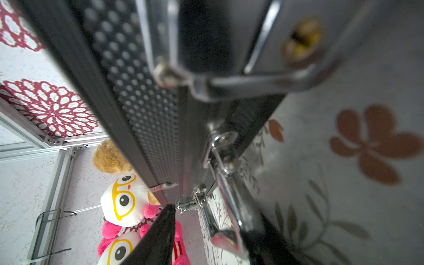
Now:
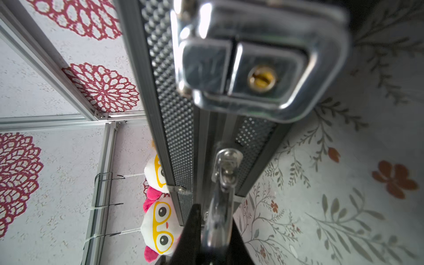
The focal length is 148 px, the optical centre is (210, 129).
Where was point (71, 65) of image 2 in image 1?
[5, 83]
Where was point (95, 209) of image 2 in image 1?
[32, 262]
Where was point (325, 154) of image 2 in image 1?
[266, 134]
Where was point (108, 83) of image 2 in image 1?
[57, 102]
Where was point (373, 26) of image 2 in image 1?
out of view
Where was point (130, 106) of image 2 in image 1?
[91, 128]
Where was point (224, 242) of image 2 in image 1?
moved
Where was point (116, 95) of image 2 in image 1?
[70, 116]
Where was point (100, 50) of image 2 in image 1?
[40, 63]
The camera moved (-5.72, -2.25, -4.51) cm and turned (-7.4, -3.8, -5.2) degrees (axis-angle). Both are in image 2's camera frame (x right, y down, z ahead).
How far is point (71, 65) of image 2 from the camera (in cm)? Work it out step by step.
In image 1: (5, 83)
Lens distortion: small
Without the rotation = (5, 83) rotated by (7.4, 3.8, 5.2) degrees = (27, 48)
Disparity in x = 27 − 71 = -44 px
Pixels from centre = 27 − 210 = -183 px
Depth = (focal length × move right − pixels from centre × move ahead) ÷ disparity = (148 × (-5.72) − (-183) × (-4.51)) ÷ (-44) = (-846.56 − 825.33) ÷ (-44) = -1671.89 ÷ (-44) = 38.0 cm
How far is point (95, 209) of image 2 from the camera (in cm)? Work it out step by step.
In image 1: (32, 262)
Lens distortion: small, but non-square pixels can throw off triangulation
Depth ≈ 41.9 cm
